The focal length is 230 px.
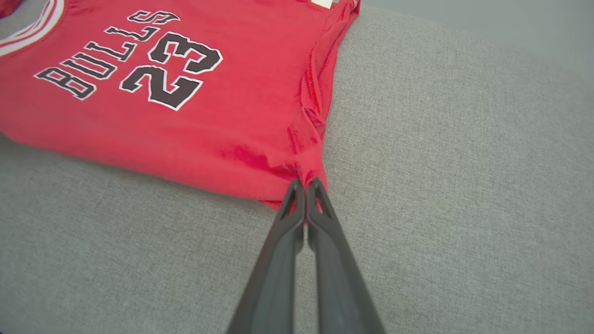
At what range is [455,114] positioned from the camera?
0.229 m

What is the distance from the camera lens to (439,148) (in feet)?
0.694

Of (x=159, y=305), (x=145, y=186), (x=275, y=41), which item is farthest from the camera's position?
(x=275, y=41)

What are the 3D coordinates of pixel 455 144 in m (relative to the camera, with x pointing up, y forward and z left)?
(0.022, 0.214, -0.148)

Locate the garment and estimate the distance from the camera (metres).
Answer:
(195, 120), 0.205 metres

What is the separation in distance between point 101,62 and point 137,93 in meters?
0.069

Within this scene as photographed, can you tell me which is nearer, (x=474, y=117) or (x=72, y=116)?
(x=72, y=116)

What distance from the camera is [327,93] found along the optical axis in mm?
224

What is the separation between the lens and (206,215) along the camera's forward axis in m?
0.182

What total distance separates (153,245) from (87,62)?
21.3 cm

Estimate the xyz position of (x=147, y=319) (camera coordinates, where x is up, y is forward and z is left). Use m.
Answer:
(-0.110, 0.162, 0.109)

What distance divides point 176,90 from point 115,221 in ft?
0.418

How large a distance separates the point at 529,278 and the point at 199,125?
29.4 cm

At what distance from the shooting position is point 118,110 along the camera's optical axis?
0.677 ft

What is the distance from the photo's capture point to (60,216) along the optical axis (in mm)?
183

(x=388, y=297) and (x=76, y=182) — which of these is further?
(x=76, y=182)

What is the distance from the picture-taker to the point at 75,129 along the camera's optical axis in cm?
18.6

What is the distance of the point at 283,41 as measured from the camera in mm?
256
